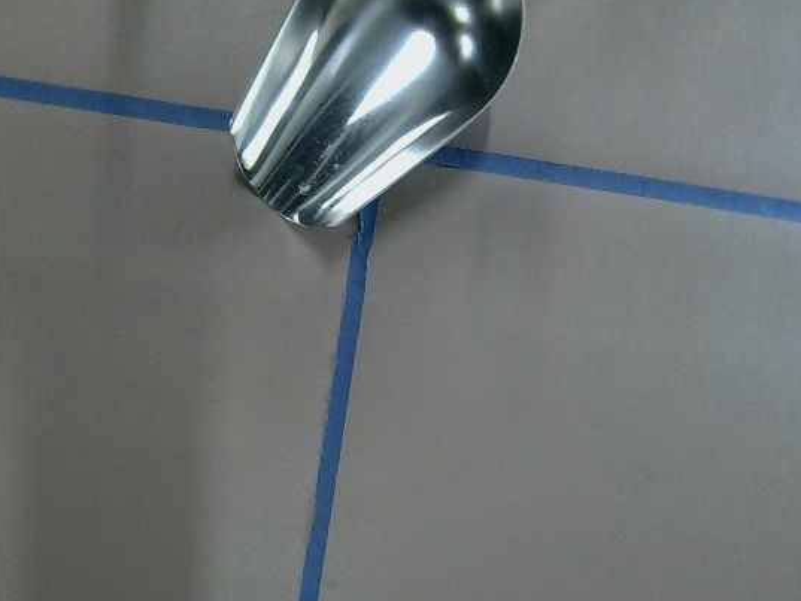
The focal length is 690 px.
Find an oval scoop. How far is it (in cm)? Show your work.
Pixel: (369, 79)
Edges: (237, 109), (482, 109)
Size in pixels = 482 − 237 = 245 px
True size ≈ 11.3 cm
Depth = focal length × true size ÷ size in pixels = 690 × 11.3 ÷ 245 = 31.8 cm
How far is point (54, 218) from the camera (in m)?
0.338
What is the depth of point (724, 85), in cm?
34.4
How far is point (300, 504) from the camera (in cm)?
35.3
